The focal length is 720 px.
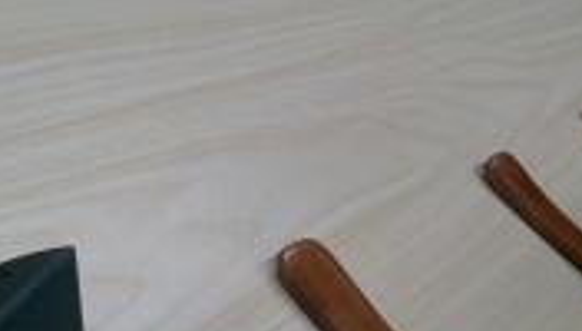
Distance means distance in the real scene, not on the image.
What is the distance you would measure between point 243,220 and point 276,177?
0.023m

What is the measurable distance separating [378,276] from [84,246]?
8.2cm

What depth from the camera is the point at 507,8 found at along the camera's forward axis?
38.7cm

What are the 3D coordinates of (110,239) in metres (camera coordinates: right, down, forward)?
(-0.044, 0.019, 0.179)

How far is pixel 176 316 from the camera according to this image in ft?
0.556

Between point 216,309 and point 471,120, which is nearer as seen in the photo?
point 216,309

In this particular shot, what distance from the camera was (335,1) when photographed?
31.6 cm

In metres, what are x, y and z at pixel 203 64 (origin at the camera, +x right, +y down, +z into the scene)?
(-0.029, -0.033, 0.246)

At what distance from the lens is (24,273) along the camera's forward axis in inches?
3.22

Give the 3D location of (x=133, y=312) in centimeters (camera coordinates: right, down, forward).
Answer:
(-3.6, 3.4, 16.6)

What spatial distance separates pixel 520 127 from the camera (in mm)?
301

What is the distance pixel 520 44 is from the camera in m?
0.361

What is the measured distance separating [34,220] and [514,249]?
0.496ft

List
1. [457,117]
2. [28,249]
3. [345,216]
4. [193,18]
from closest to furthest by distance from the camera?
[28,249]
[345,216]
[193,18]
[457,117]

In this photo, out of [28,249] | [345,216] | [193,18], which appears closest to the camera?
[28,249]

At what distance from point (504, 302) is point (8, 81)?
159mm

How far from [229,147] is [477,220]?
8.8 centimetres

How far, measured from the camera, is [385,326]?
18.5 cm

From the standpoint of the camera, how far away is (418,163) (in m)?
0.252

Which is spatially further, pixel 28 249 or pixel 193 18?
pixel 193 18

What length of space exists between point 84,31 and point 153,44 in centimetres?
2.2

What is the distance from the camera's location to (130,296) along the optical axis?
0.554 feet

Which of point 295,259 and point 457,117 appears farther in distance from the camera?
point 457,117
